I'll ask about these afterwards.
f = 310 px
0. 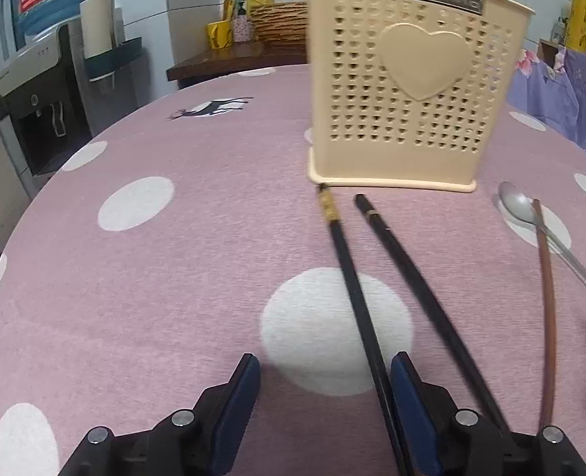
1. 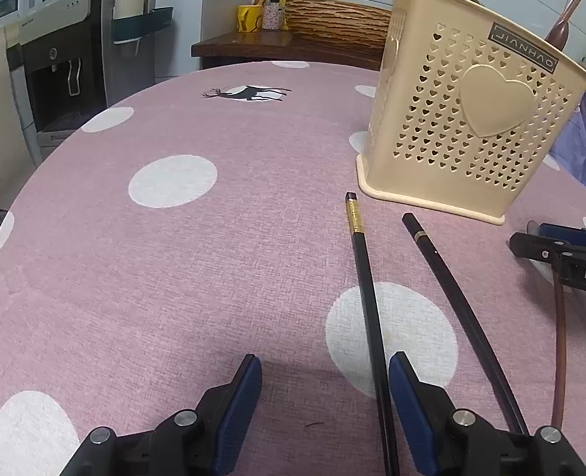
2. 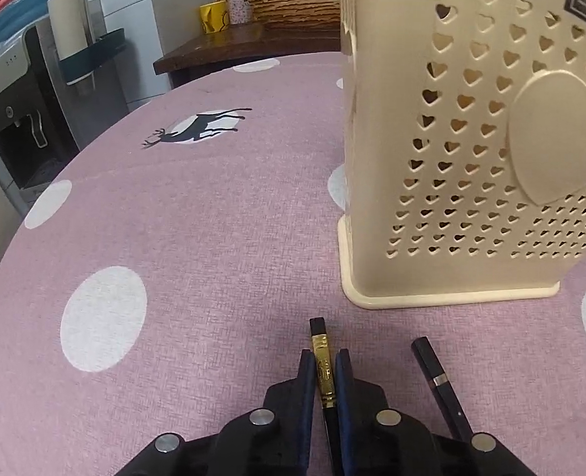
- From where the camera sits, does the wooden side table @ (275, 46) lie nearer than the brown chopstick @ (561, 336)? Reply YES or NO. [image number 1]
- NO
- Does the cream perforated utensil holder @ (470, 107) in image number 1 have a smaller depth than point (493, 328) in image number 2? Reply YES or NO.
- NO
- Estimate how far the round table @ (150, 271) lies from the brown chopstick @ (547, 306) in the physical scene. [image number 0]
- About 9.3 inches
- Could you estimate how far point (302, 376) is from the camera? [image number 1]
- About 4.8 inches
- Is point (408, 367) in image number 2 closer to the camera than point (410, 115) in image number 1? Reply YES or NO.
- YES
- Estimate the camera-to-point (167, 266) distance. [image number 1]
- About 6.3 inches
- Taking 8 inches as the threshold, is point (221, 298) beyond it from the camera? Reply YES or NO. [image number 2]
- NO
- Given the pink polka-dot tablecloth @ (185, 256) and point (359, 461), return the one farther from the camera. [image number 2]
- The pink polka-dot tablecloth @ (185, 256)
